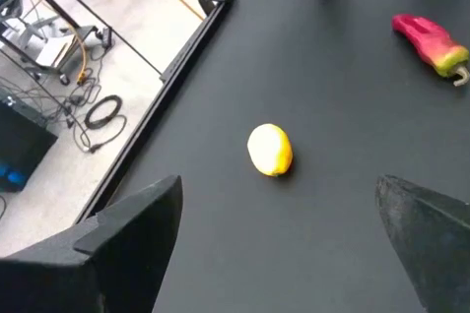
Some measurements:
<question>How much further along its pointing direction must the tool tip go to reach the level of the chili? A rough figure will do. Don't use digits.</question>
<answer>two hundred eighty-two millimetres</answer>
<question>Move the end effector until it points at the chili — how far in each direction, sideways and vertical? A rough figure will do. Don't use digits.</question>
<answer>right: one hundred ninety-five millimetres / up: thirty-six millimetres</answer>
